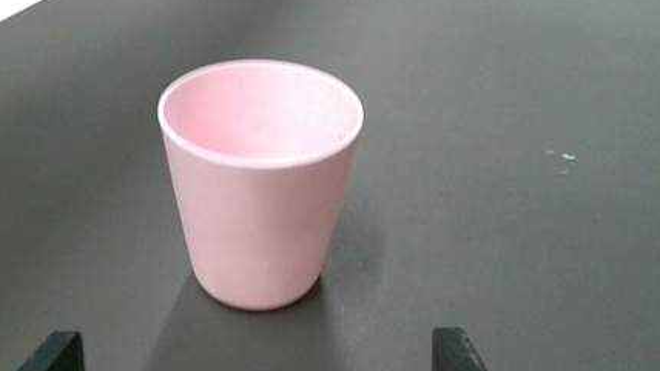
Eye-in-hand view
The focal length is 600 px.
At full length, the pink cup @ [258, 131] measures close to 10 cm.
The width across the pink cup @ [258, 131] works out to 7 cm.
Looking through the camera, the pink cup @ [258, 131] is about 26 cm away.
